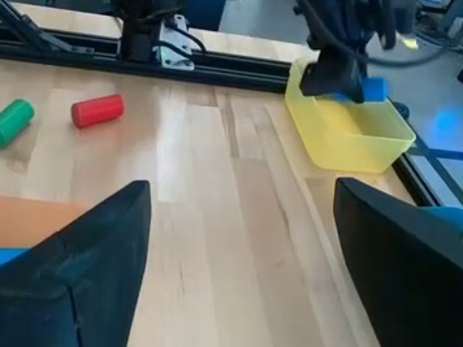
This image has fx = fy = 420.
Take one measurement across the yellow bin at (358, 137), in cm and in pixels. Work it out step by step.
True size: about 17.9 cm
Opposite edges: (285, 99), (398, 156)
Size in pixels = sqrt((398 - 285)^2 + (156 - 99)^2) = 127 px
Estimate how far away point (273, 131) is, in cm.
60.0
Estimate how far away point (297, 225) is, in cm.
47.1
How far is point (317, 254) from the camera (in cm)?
44.6
